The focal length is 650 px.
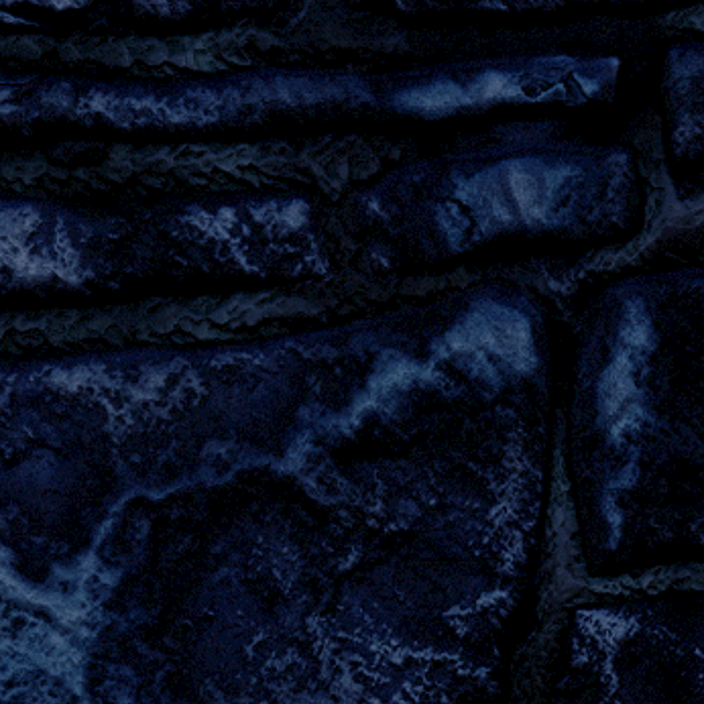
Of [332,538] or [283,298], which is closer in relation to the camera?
[283,298]

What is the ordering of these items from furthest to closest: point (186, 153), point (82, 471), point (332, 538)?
point (332, 538) > point (82, 471) > point (186, 153)

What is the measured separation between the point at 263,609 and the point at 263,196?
2.36ft

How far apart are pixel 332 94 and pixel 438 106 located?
182 millimetres

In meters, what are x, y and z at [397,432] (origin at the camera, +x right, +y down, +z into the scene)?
(0.08, 0.14, 1.18)

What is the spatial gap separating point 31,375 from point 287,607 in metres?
0.59

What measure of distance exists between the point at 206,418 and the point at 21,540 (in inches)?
13.8

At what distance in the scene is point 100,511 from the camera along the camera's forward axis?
114 centimetres

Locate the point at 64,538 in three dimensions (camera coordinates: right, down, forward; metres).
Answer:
(-0.47, 0.30, 1.14)

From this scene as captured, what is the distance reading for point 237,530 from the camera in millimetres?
1174

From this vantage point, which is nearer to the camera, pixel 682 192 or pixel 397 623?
pixel 682 192

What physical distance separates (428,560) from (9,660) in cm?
72

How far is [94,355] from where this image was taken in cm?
109

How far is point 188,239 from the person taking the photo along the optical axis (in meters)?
1.07

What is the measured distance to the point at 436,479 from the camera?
1.20 meters

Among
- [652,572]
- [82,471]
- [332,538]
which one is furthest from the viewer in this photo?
[652,572]

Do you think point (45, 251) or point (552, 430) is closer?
point (45, 251)

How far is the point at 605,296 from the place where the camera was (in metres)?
1.18

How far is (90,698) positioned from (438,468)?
2.31 feet

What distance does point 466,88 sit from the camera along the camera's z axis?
3.52 ft

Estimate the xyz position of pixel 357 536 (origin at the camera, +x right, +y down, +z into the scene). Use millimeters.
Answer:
(13, 323, 1205)

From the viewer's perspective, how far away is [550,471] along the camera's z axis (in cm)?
123

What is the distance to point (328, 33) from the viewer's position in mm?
1029
